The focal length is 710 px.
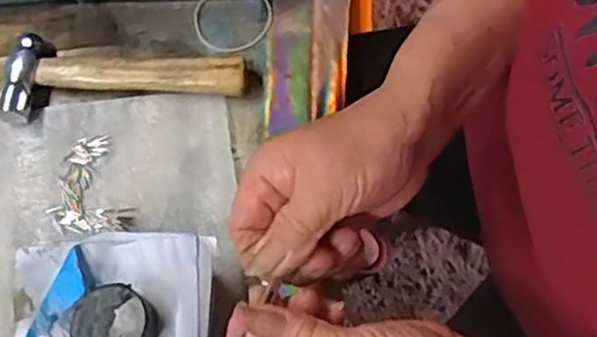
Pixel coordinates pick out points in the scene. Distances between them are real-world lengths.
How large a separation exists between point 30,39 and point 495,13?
30.3cm

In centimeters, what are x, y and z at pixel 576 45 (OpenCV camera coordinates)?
(11.2, -4.9, 28.3)

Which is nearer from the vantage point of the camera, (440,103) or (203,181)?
(440,103)

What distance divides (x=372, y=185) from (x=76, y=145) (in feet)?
0.750

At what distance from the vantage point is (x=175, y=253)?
39.1 cm

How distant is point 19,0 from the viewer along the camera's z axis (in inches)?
19.61

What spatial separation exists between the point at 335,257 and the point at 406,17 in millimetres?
804

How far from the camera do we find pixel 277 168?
0.327m

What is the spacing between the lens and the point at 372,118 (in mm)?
325

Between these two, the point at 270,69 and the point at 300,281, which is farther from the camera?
the point at 270,69

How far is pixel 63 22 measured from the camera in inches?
19.73

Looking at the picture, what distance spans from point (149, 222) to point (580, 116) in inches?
10.41

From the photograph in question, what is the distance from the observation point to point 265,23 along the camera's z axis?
48.5 centimetres

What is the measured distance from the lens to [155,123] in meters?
0.464

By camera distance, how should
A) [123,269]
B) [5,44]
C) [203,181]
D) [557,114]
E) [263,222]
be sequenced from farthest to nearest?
[5,44] → [203,181] → [123,269] → [263,222] → [557,114]

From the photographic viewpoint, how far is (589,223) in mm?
301

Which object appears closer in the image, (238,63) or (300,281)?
(300,281)

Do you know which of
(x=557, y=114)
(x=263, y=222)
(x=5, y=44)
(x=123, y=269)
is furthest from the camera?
(x=5, y=44)

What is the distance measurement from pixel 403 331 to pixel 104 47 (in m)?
0.295

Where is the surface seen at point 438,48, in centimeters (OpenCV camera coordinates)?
(6.7, -5.8, 33.9)

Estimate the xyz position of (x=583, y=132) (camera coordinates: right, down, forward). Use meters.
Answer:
(0.118, -0.015, 0.290)

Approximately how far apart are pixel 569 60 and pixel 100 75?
0.298 m

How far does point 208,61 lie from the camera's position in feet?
1.495
